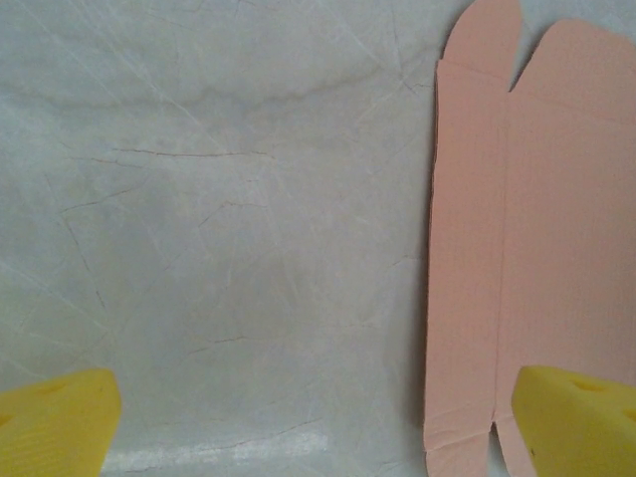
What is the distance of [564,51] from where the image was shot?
182 mm

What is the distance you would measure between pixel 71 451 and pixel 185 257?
53mm

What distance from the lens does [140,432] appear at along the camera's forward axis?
4.35 inches

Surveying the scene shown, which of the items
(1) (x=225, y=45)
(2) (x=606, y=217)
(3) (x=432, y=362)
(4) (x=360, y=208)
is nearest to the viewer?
(1) (x=225, y=45)

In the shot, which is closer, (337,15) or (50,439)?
(50,439)

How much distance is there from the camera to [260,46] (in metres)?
0.12

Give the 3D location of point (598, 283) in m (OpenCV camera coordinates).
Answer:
(0.150, 0.024, 0.211)

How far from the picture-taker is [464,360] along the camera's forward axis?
6.64 inches

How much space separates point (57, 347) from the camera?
0.10 meters

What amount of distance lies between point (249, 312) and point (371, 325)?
47 millimetres

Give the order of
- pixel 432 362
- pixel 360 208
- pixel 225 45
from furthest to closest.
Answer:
pixel 432 362
pixel 360 208
pixel 225 45

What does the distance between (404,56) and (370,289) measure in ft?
0.28

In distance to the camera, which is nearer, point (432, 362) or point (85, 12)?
point (85, 12)

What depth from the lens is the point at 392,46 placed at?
0.456 feet

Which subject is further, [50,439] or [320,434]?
[320,434]

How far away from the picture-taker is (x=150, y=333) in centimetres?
11.0

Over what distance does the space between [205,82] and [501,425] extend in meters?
0.19

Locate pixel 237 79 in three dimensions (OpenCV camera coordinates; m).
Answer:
(-0.024, -0.047, 0.115)

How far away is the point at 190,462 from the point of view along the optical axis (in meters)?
0.12

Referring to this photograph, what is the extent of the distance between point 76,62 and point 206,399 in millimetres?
99

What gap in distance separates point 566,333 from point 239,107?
0.19m

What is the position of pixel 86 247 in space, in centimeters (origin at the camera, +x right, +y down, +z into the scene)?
(-6.0, 0.2, 10.1)

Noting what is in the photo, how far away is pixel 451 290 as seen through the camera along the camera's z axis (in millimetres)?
161
